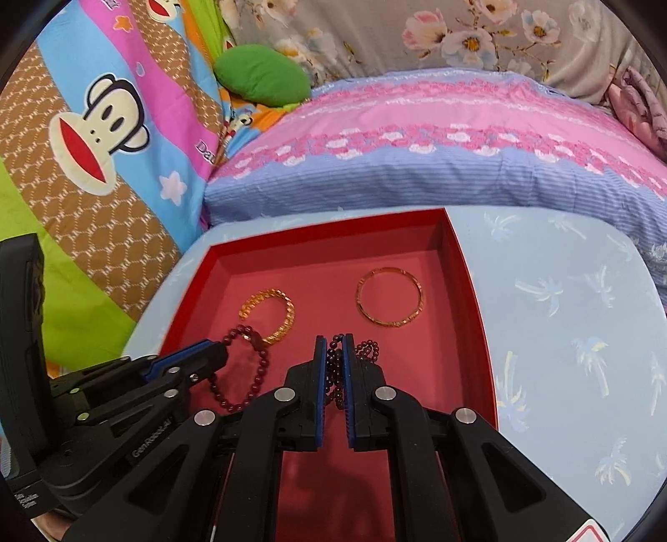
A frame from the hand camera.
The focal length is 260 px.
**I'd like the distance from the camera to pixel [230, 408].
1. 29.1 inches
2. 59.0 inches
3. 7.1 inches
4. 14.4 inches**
3

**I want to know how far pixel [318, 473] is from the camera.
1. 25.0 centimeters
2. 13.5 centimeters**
2

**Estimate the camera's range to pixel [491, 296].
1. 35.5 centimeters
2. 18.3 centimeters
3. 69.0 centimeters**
2

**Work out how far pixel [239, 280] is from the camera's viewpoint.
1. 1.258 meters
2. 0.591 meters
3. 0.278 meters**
3

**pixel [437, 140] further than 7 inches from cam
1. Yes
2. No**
1

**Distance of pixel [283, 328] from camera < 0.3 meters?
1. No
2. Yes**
2

